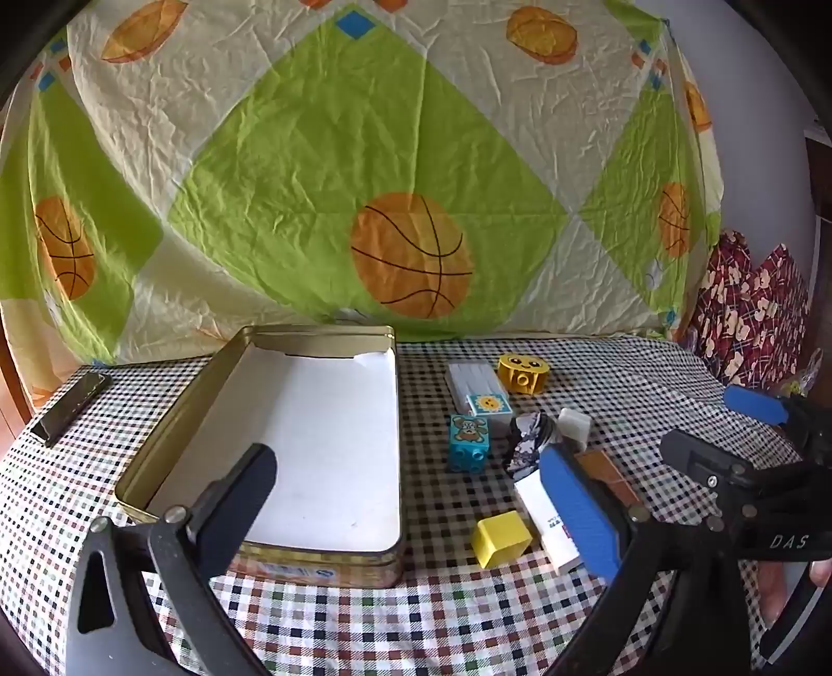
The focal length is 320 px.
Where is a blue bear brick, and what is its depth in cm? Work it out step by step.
Position in the image: (466, 432)
Endpoints: (448, 443), (489, 444)
Size in the image = sqrt((489 - 448)**2 + (444 - 443)**2) = 41 px
Real size ~ 3.2 cm
Distance = focal length * real size / size in the image = 320 * 3.2 / 41 = 25.0 cm
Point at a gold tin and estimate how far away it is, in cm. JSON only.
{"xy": [307, 567], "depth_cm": 13.4}
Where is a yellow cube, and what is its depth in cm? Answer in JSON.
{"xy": [501, 538], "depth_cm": 16.2}
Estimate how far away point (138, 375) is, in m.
0.329
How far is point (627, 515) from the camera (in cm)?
6.0
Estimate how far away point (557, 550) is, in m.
0.153
